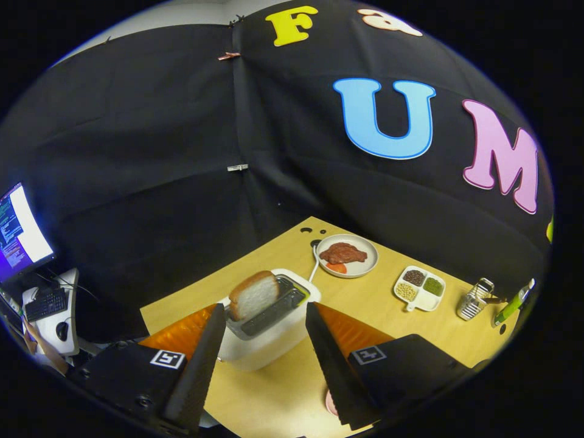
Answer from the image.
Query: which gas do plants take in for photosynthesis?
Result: carbon dioxide
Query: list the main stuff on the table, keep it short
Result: toaster with bread, plate of food, divided dish, metal grater
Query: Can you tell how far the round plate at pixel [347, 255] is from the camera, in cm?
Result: 61.0
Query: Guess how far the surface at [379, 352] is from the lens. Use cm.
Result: 6.3
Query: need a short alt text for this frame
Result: Robot gripper facing a tabletop kitchen setup
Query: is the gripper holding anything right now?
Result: No, the jaws are open with nothing held between them.
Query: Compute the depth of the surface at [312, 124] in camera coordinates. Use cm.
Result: 68.5
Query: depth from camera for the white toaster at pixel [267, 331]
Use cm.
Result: 24.8
